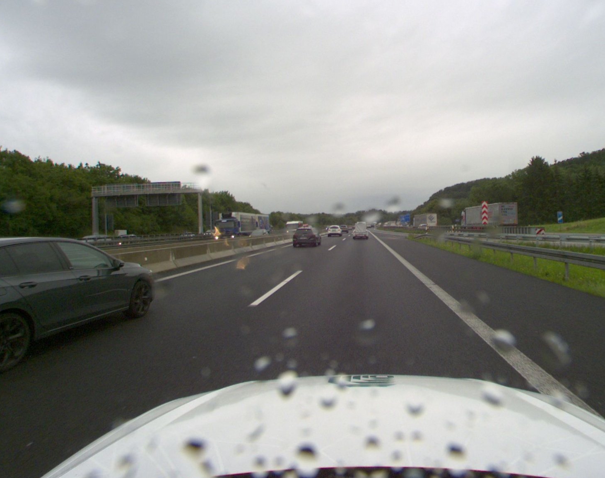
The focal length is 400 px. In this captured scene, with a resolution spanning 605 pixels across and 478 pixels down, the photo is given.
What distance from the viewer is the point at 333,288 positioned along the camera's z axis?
9820mm

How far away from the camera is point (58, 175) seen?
6575cm

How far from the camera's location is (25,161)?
61.0m

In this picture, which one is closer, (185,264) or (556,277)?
(556,277)

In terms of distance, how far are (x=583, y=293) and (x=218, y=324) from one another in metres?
7.46

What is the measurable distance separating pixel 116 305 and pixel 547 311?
23.3 ft

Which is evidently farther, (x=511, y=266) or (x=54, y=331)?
(x=511, y=266)

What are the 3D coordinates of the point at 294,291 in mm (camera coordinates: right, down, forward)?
(-111, 1214, 9591)

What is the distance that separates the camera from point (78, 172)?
255 ft

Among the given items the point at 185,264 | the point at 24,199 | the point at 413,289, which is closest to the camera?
the point at 413,289

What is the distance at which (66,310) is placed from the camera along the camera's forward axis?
5.77m

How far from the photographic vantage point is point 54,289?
5.54m

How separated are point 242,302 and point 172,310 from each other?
1.29 meters

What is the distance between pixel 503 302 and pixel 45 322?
23.9 ft

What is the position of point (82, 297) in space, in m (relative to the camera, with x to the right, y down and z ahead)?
(-2.94, 0.77, 6.01)

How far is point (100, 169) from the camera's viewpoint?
3139 inches

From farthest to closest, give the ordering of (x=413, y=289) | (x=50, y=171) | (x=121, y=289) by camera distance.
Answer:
(x=50, y=171)
(x=413, y=289)
(x=121, y=289)

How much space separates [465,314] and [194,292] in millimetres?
6349

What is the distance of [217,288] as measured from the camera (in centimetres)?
1052

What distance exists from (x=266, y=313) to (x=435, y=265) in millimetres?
9132

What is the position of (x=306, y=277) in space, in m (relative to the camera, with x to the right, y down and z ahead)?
(0.21, 1.12, 12.16)

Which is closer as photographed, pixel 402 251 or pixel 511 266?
pixel 511 266

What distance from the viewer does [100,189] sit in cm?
7651
